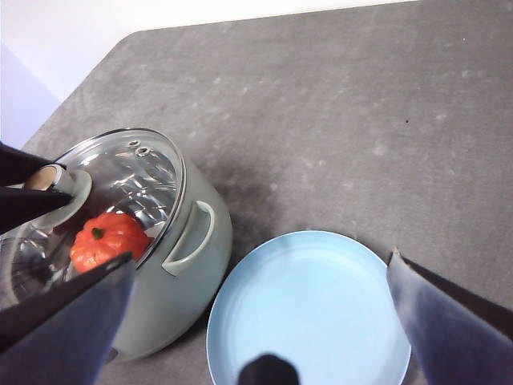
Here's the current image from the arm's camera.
Q: Which direction, left or right, aligns the end effector with the plate at pixel 309,314?
A: right
Q: Checking alignment with the pot at pixel 180,265: does the arm go left or right?
A: left
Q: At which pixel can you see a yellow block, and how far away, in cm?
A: can't see any yellow block
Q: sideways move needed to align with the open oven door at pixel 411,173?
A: not in view
Q: Which direction and how far sideways to align the fingertips with the orange ribbed pumpkin at pixel 108,237?
A: 16.6 cm left
